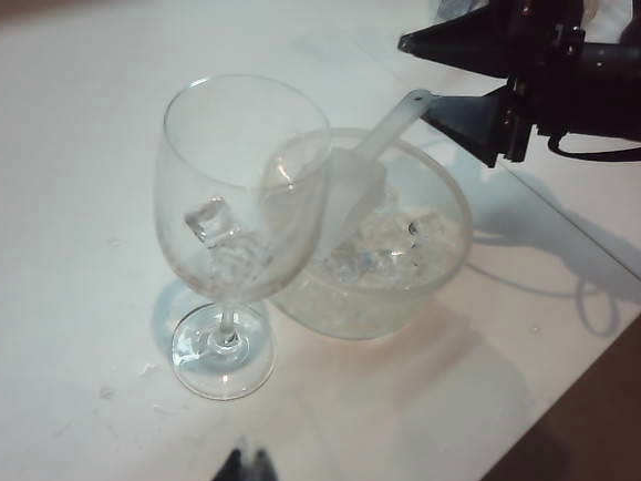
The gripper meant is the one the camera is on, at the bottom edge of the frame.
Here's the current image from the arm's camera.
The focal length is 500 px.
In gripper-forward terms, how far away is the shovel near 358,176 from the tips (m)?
0.311
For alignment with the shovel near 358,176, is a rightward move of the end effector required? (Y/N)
Y
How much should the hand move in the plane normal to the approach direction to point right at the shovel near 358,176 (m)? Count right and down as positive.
0.054, 0.048
